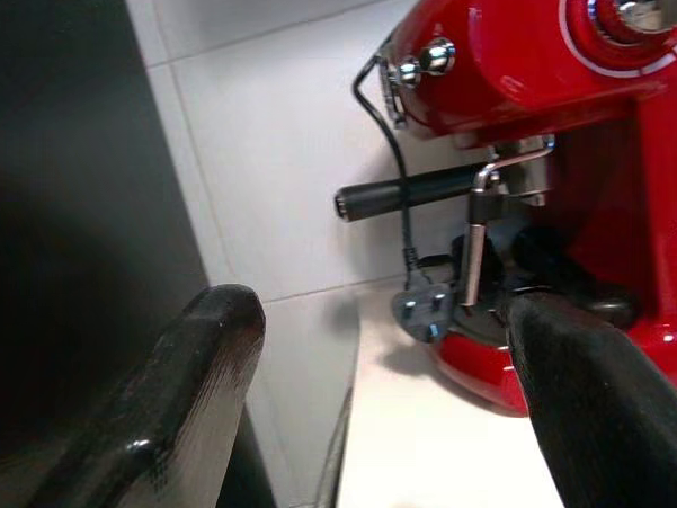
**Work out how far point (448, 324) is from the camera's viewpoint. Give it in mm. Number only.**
327

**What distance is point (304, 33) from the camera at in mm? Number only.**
471

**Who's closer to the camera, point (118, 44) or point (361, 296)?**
point (118, 44)

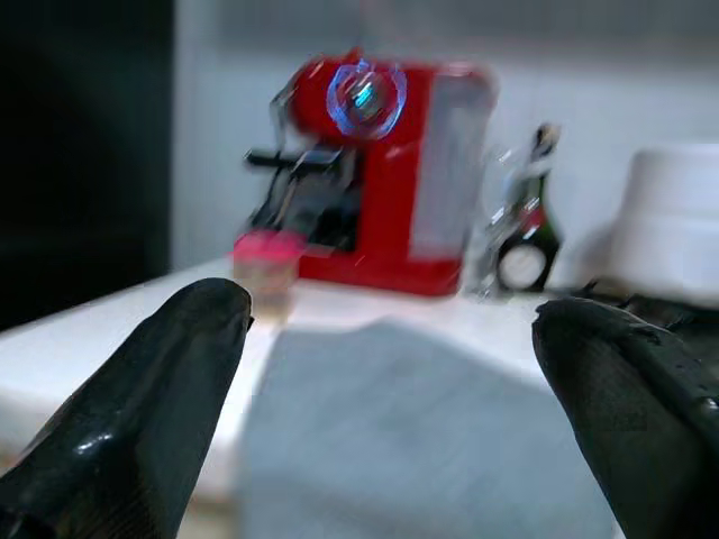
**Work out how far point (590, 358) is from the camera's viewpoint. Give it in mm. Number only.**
80

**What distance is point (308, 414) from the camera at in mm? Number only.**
264

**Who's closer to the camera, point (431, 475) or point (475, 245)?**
point (431, 475)

